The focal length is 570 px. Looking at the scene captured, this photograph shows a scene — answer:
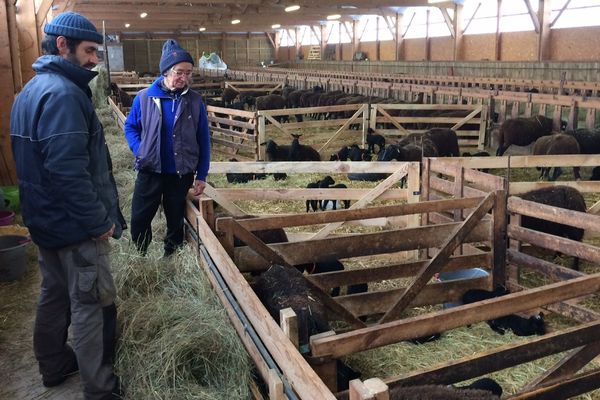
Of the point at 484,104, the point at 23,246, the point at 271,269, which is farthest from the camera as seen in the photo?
the point at 484,104

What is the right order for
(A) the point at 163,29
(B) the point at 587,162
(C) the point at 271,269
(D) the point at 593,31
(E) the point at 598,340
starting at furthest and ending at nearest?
(A) the point at 163,29, (D) the point at 593,31, (B) the point at 587,162, (C) the point at 271,269, (E) the point at 598,340

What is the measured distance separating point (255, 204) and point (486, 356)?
23.2ft

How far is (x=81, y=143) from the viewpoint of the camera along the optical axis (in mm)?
3221

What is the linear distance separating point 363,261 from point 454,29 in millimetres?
26100

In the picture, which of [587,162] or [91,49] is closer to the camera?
[91,49]

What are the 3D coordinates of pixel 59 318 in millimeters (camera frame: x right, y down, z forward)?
(-1666, 821, 3916)

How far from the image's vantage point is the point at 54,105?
3154 mm

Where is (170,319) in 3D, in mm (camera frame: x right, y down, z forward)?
(-907, 837, 3957)

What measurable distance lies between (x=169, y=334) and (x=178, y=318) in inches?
9.3

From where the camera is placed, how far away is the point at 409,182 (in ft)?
21.8

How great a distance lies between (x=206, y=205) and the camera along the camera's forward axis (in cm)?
459

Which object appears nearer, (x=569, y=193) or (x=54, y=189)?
(x=54, y=189)

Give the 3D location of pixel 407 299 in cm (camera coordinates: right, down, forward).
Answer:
(90, 83, 472)

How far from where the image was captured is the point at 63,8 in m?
13.9

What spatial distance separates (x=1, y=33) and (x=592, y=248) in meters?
8.27

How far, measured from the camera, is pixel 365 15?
122 ft

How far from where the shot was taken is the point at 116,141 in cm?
1126

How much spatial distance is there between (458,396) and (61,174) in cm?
239

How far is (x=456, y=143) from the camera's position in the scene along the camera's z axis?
12609 millimetres

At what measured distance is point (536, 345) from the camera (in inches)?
119

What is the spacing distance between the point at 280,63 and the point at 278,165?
4638cm

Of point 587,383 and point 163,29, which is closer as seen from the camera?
point 587,383
